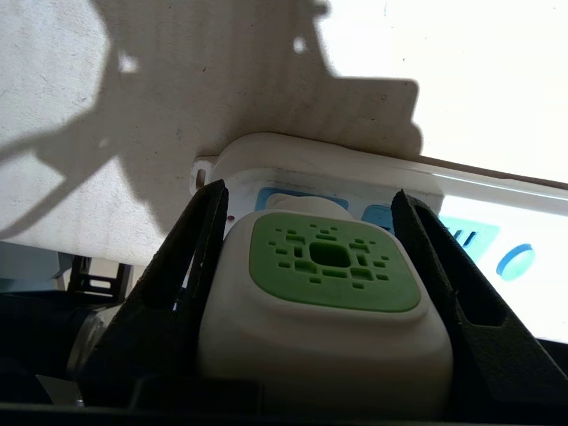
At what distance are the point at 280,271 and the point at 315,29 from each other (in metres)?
0.103

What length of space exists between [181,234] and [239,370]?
0.138 feet

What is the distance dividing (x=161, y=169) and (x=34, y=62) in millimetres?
63

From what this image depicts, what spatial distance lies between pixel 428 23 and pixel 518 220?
0.090 m

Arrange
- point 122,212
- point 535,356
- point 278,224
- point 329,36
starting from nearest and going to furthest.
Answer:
point 535,356
point 278,224
point 329,36
point 122,212

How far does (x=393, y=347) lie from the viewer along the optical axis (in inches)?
2.70

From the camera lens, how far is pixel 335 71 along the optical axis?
0.150m

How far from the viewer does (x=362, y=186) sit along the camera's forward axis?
14.9cm

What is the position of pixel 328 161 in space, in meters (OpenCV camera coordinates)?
(0.017, -0.020, 0.152)

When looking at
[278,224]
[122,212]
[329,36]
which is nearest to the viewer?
[278,224]

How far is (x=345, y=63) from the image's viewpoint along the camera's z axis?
14.9 centimetres

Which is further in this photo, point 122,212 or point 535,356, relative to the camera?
point 122,212

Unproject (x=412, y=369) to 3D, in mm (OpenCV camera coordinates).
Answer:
(23, 28, 68)

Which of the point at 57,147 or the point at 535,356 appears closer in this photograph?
the point at 535,356

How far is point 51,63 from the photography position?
14.6 cm

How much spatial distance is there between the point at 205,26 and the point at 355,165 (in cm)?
7.8

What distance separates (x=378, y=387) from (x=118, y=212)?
0.511ft

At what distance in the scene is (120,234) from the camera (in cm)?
19.2

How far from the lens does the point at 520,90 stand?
0.512 feet

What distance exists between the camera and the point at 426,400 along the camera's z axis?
69 mm

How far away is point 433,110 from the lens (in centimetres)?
16.0

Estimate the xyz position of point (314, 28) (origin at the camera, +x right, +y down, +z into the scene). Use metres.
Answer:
(0.011, -0.069, 0.142)

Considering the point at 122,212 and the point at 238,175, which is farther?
the point at 122,212
